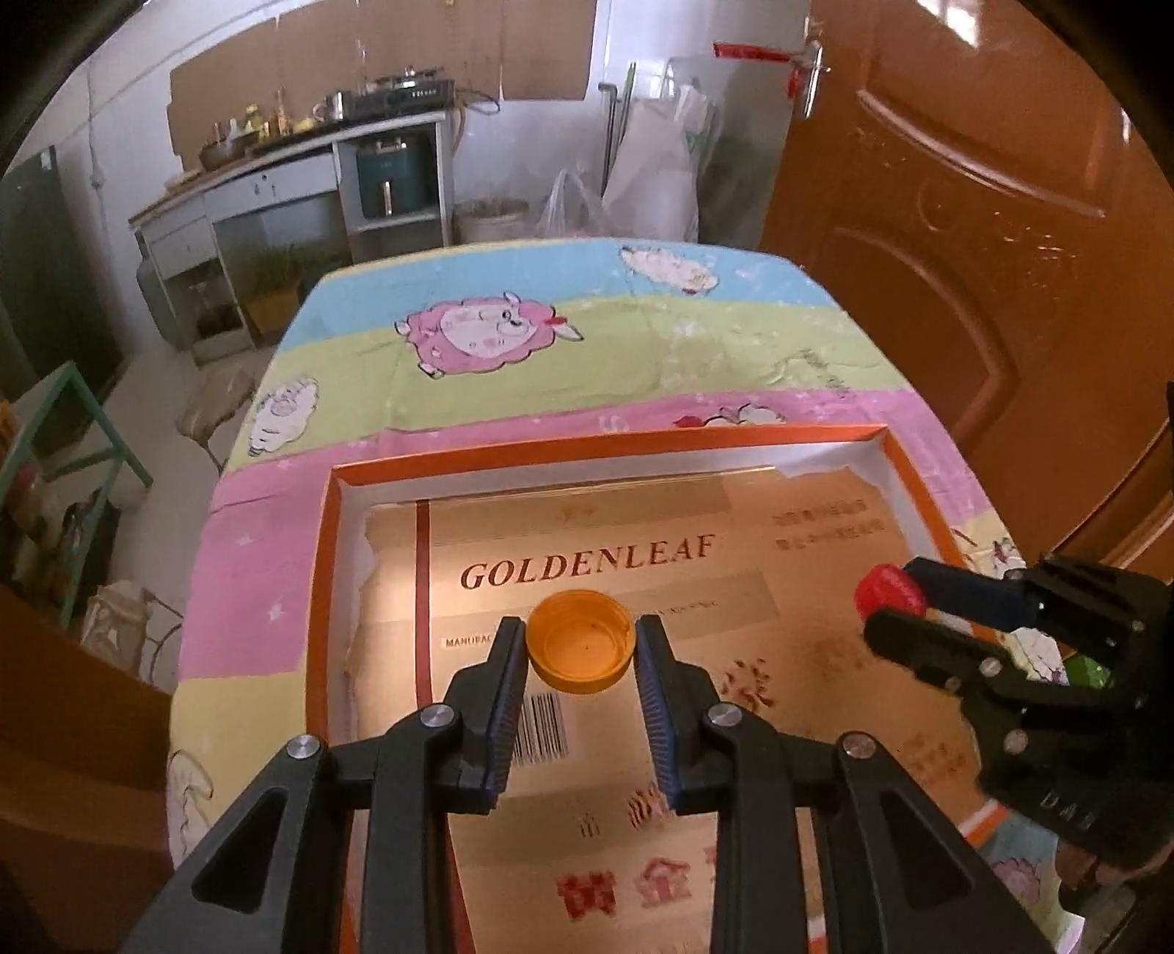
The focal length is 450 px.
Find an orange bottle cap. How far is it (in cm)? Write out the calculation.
Pixel: (578, 641)
Edge pixels: (580, 588), (580, 695)
Span in pixels = 695 - 588 = 107 px
Real span ≈ 2.9 cm
Depth = focal length * real span / span in pixels = 450 * 2.9 / 107 = 12.2 cm
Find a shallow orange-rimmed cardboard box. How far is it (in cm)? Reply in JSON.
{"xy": [588, 450], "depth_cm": 19.9}
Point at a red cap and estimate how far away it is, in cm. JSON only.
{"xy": [888, 591], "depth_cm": 12.9}
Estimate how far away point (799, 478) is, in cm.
22.8
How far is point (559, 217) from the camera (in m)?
0.94
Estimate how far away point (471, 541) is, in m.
0.20
